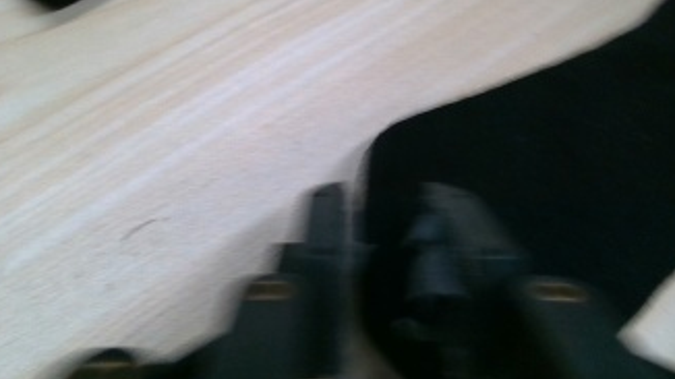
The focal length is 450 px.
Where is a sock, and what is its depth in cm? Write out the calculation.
Location: (615, 154)
Opposite edges: (517, 81), (672, 270)
Apparent span = sqrt((672 - 517)^2 + (270 - 81)^2) = 244 px
True span ≈ 7.7 cm
Depth = focal length * true span / apparent span = 450 * 7.7 / 244 = 14.2 cm
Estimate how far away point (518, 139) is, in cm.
14.6
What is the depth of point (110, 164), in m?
0.122
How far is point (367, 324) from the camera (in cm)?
9.5
